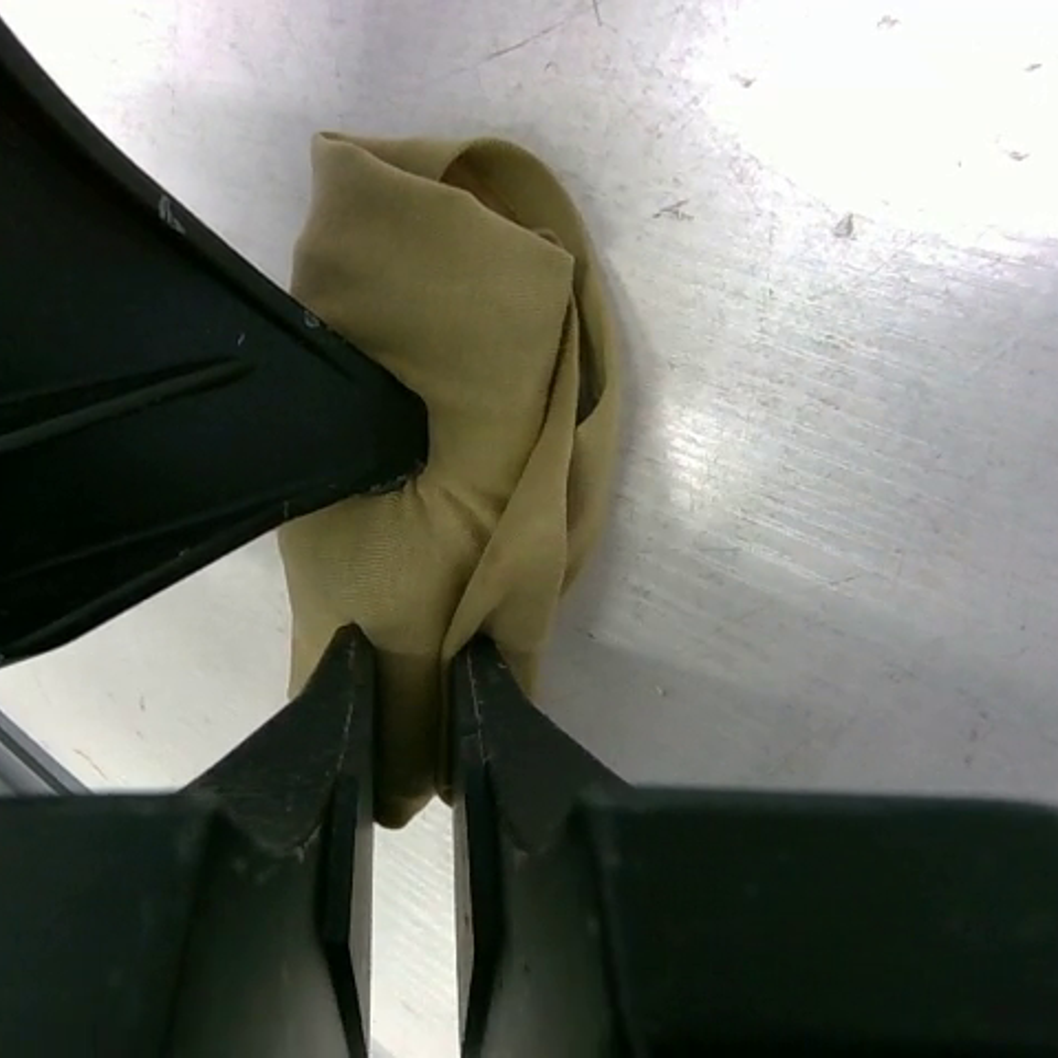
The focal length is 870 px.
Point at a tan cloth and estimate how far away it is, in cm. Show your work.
Position in the image: (477, 298)
Opposite edges: (435, 787), (464, 144)
Size in pixels = √((464 - 435)² + (787 - 144)²) = 644 px
True size ≈ 10.1 cm
Distance from the camera = focal length × true size / size in pixels = 870 × 10.1 / 644 = 13.6 cm
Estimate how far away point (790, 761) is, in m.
0.136
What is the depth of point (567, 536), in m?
0.141
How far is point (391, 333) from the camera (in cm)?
13.3
